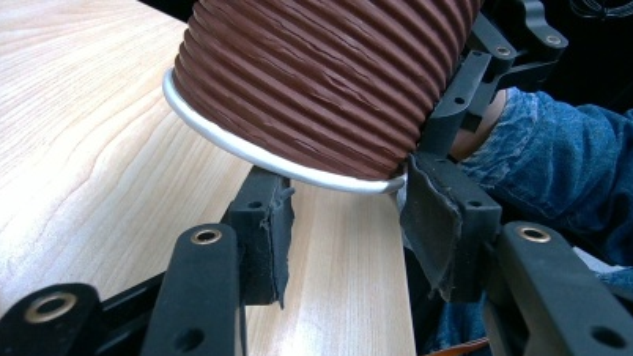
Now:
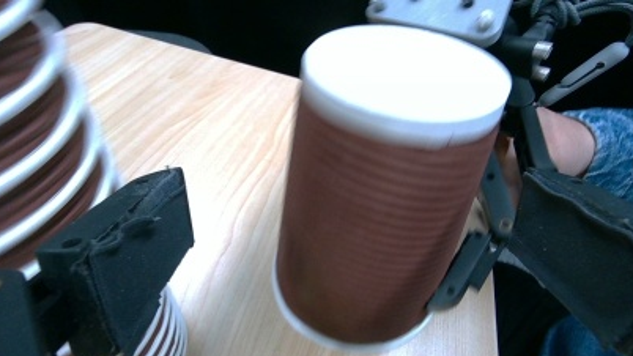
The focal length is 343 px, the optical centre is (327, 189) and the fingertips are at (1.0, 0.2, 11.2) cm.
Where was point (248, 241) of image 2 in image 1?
[116, 179]
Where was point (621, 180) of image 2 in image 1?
[519, 138]
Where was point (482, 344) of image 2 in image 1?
[396, 306]
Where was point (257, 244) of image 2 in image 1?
[130, 184]
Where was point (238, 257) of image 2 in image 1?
[100, 195]
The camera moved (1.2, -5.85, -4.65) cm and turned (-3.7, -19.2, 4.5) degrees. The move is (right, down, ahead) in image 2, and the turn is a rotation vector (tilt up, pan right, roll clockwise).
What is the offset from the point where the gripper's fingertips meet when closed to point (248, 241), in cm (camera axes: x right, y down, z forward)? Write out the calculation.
Match in image 1: (116, 179)
Lens distortion: small
With the camera's turn undone = (116, 179) rotated by (3.7, 19.2, -4.5) degrees = (250, 170)
Shift in y = 170 - 241 = -71 px
Pixels from centre = 170 - 189 = -19 px
Depth = (focal length * move down - pixels from centre * move ahead) / shift = (343 * (-5.85) - (-19) * (-4.65)) / (-71) = (-2006.55 - 88.35) / (-71) = -2094.9 / (-71) = 29.5 cm
Right of the camera = (x - centre x) * depth / focal length = (248 - 327) * 29.5 / 343 = -6.8 cm
Down from the camera = (y - centre y) * depth / focal length = (241 - 189) * 29.5 / 343 = 4.5 cm
From the fingertips = (right, down, depth) - fingertips = (-6.8, 4.5, 29.5) - (1.0, 0.2, 11.2) = (-7.8, 4.3, 18.3) cm
Would the fingertips close on that exact spot? no
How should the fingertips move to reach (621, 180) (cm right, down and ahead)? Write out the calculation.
Match in image 1: (519, 138)
Lens distortion: small
With the camera's turn undone = (519, 138) rotated by (3.7, 19.2, -4.5) degrees = (711, 69)
Shift in y = 69 - 180 = -111 px
Pixels from centre = 69 - 189 = -120 px
Depth = (focal length * move down - pixels from centre * move ahead) / shift = (343 * (-5.85) - (-120) * (-4.65)) / (-111) = (-2006.55 - 558) / (-111) = -2564.55 / (-111) = 23.1 cm
Right of the camera: about 20.0 cm
Down from the camera: about -0.6 cm
From the fingertips = (right, down, depth) - fingertips = (20.0, -0.6, 23.1) - (1.0, 0.2, 11.2) = (19.0, -0.8, 11.9) cm
Would the fingertips close on that exact spot? no
